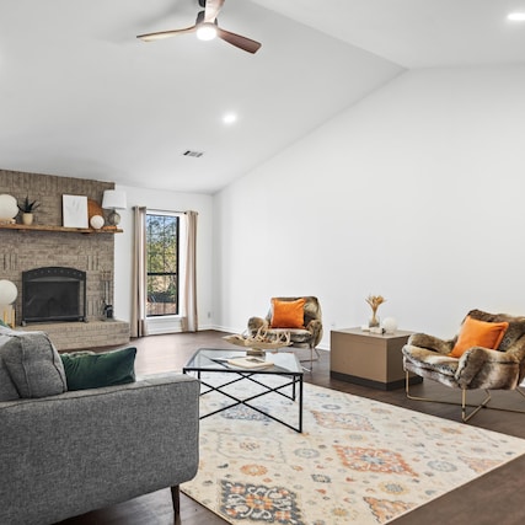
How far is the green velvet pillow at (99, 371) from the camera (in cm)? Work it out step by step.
Opposite edges: (64, 371), (135, 363)
Physical size ≈ 32.6 cm
Size in pixels = sqrt((135 - 64)^2 + (371 - 363)^2) = 71 px
Focal length ≈ 510 px
Depth = focal length * physical size / size in pixels = 510 * 32.6 / 71 = 234.2 cm
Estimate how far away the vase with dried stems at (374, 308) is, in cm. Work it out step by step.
Opposite edges: (374, 294), (377, 327)
Physical size ≈ 35.3 cm
Size in pixels = sqrt((377 - 374)^2 + (327 - 294)^2) = 33 px
Depth = focal length * physical size / size in pixels = 510 * 35.3 / 33 = 545.5 cm
